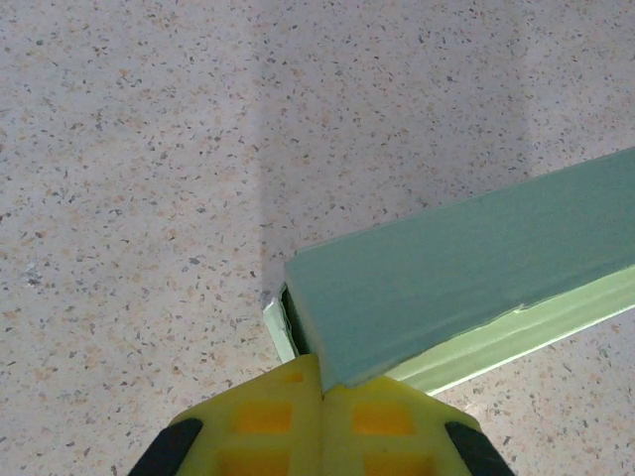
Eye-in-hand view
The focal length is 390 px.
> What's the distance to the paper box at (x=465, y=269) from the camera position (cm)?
9 cm
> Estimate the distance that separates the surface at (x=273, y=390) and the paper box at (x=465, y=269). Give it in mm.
49 mm
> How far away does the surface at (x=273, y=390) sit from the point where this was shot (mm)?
74 mm
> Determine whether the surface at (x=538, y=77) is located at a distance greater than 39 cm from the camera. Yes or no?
no
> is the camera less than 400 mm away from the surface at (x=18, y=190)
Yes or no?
yes
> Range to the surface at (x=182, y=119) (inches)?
8 in
